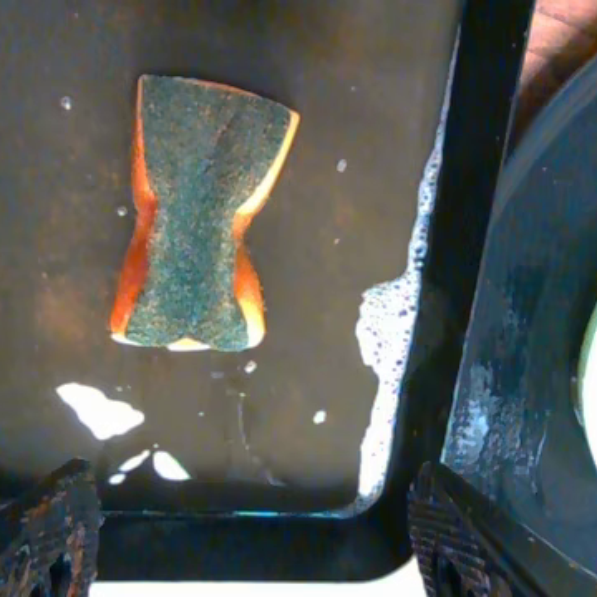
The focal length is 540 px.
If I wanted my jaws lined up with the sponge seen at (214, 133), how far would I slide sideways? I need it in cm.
left by 1.3 cm
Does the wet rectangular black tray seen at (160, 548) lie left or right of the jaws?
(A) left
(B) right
A
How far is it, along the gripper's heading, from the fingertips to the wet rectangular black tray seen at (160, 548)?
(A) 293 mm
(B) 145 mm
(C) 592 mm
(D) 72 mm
D
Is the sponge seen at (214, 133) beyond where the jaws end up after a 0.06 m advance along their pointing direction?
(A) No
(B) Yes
B
